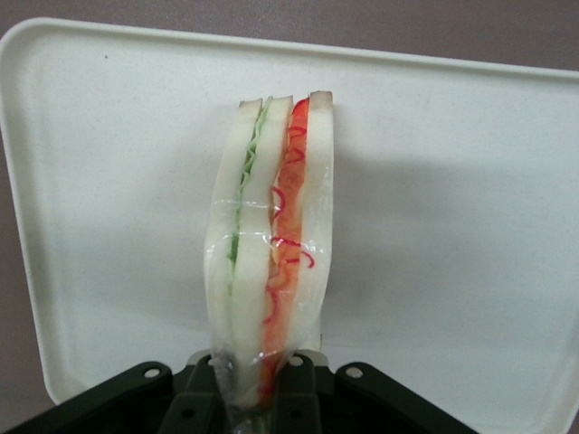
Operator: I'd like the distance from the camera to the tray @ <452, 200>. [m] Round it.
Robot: 0.21 m
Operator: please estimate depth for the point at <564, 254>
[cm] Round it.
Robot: 22 cm
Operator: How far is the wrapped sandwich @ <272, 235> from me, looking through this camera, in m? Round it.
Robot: 0.13 m
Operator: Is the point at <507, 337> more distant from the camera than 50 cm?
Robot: nope
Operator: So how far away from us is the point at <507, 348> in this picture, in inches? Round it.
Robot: 10 in
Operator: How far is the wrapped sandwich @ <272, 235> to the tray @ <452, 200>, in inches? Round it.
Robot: 5 in
